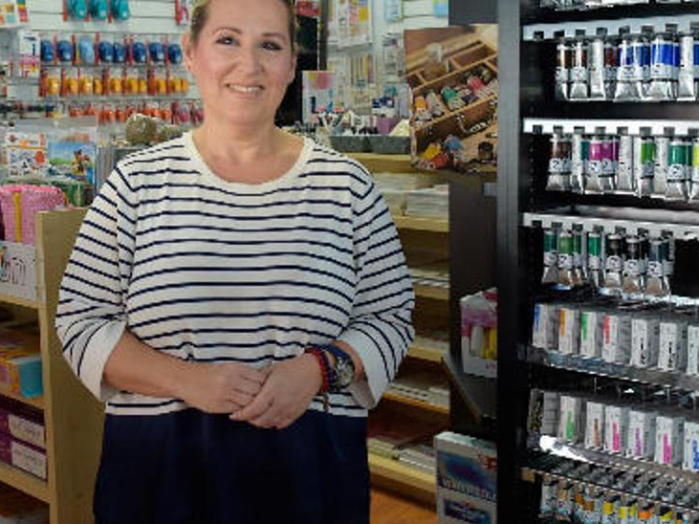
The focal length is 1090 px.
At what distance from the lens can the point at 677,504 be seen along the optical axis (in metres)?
2.62

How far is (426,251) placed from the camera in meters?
4.81

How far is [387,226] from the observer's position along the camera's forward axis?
1.91 m

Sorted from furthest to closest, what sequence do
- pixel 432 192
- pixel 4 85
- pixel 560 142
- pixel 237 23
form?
1. pixel 4 85
2. pixel 432 192
3. pixel 560 142
4. pixel 237 23

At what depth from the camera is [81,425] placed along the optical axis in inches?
119

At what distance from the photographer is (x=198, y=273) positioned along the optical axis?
1.73m

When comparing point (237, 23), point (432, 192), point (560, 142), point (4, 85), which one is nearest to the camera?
point (237, 23)

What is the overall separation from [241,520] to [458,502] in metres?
1.53

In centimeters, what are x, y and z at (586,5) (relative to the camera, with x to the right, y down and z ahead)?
(57, -62, 261)

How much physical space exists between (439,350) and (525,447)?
1475mm

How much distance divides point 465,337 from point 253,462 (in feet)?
4.96

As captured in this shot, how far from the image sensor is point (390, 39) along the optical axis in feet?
23.6

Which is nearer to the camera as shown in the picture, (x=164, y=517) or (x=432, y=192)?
(x=164, y=517)

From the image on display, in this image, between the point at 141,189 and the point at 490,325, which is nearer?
the point at 141,189

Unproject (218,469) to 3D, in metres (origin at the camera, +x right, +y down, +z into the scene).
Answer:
(-0.22, 0.35, 1.82)

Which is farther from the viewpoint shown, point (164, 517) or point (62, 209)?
point (62, 209)

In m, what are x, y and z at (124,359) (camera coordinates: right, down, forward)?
(-0.36, 0.16, 1.75)

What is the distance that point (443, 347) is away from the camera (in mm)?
4402

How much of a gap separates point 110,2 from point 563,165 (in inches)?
249

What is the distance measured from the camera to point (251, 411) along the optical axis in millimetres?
1718

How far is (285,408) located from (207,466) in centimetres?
19

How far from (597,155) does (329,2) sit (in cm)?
546

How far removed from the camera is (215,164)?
5.93 feet
